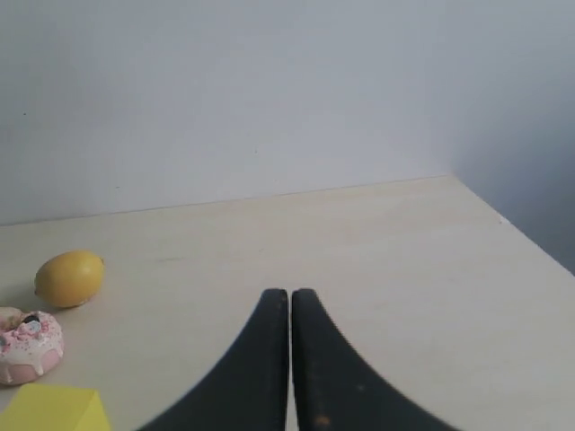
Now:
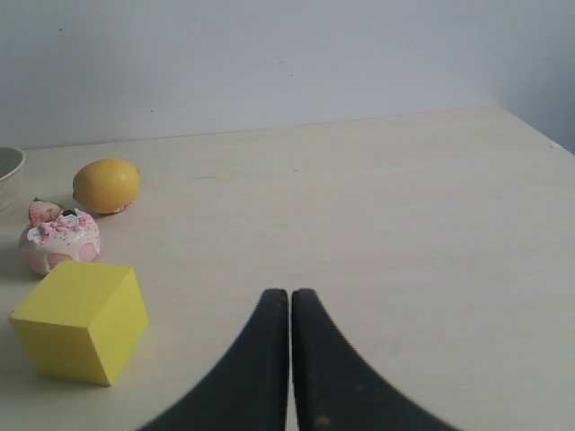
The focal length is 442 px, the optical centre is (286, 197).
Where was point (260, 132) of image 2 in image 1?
[226, 204]
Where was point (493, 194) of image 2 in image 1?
[448, 276]
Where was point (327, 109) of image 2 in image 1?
[291, 181]
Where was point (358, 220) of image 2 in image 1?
hidden
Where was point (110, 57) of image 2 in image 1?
[75, 138]
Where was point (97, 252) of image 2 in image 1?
[60, 356]
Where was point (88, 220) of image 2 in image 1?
[51, 324]
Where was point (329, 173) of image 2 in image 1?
[293, 253]
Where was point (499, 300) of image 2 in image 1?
[454, 400]
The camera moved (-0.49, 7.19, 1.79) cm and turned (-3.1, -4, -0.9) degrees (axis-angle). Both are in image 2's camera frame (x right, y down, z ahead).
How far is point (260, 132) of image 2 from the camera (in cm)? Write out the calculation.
Match in image 1: (226, 204)
Lens distortion: small
With the camera's turn undone = (226, 204) rotated by (3.1, 4, 0.9) degrees = (257, 179)
Disparity in y = 179 − 132 = 47 px
Pixels from centre = 179 − 197 = -18 px
Depth = (focal length × move down − pixels from centre × move ahead) ÷ disparity = (442 × 7.19 − (-18) × 1.79) ÷ 47 = (3177.98 − (-32.22)) ÷ 47 = 3210.2 ÷ 47 = 68.3 cm
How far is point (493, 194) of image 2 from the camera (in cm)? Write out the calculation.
Match in image 1: (448, 276)
Lens distortion: small
With the camera's turn undone = (448, 276) rotated by (3.1, 4, 0.9) degrees = (481, 256)
Disparity in y = 256 − 194 = 62 px
Pixels from centre = 256 − 197 = 59 px
Depth = (focal length × move down − pixels from centre × move ahead) ÷ disparity = (442 × 7.19 − 59 × 1.79) ÷ 62 = (3177.98 − 105.61) ÷ 62 = 3072.37 ÷ 62 = 49.6 cm
